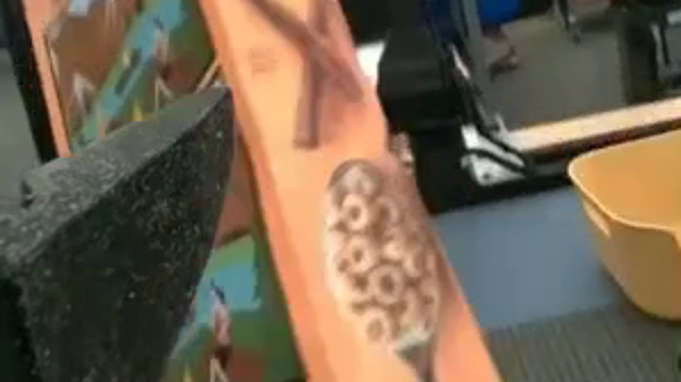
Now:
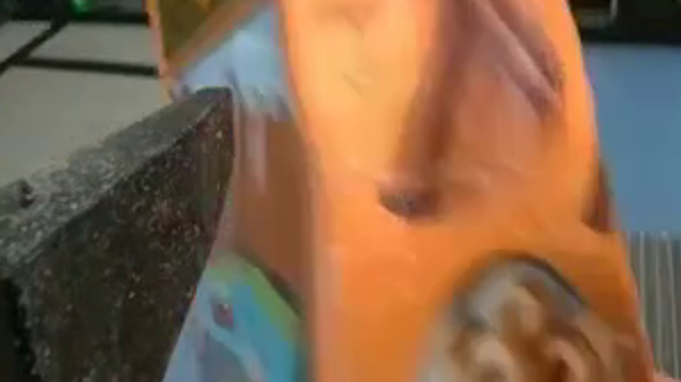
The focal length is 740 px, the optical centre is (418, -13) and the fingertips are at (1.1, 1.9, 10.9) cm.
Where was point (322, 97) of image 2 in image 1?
[263, 117]
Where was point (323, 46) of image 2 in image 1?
[255, 85]
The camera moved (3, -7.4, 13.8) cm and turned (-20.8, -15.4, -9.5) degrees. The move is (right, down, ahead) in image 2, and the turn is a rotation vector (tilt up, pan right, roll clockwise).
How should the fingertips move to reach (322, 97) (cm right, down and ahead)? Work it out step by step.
Same point in image 1: (263, 117)
Lens distortion: small
Without the rotation = (263, 117) rotated by (20.8, 15.4, 9.5) degrees = (469, -166)
Parallax in y = -166 - 97 = -263 px
Pixels from centre = -166 - (-13) = -153 px
Depth = (focal length × move down - pixels from centre × move ahead) / parallax = (740 × (-7.4) - (-153) × 13.8) / (-263) = (-5476 - (-2111.4)) / (-263) = -3364.6 / (-263) = 12.8 cm
Right of the camera = (x - centre x) × depth / focal length = (322 - 418) × 12.8 / 740 = -1.7 cm
Down from the camera = (y - centre y) × depth / focal length = (97 - (-13)) × 12.8 / 740 = 1.9 cm
Offset = (right, down, depth) - fingertips = (-1.7, 1.9, 12.8) - (1.1, 1.9, 10.9) = (-2.8, 0.0, 1.9) cm
If I closed now, would that point be between the fingertips? no
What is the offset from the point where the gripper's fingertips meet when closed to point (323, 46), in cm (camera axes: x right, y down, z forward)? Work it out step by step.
Same point in image 1: (255, 85)
Lens distortion: small
Without the rotation = (255, 85) rotated by (20.8, 15.4, 9.5) degrees = (465, -199)
Parallax in y = -199 - 46 = -245 px
Pixels from centre = -199 - (-13) = -186 px
Depth = (focal length × move down - pixels from centre × move ahead) / parallax = (740 × (-7.4) - (-186) × 13.8) / (-245) = (-5476 - (-2566.8)) / (-245) = -2909.2 / (-245) = 11.9 cm
Right of the camera = (x - centre x) × depth / focal length = (323 - 418) × 11.9 / 740 = -1.5 cm
Down from the camera = (y - centre y) × depth / focal length = (46 - (-13)) × 11.9 / 740 = 0.9 cm
Offset = (right, down, depth) - fingertips = (-1.5, 0.9, 11.9) - (1.1, 1.9, 10.9) = (-2.6, -1.0, 1.0) cm
If I closed now, would that point be between the fingertips? maybe
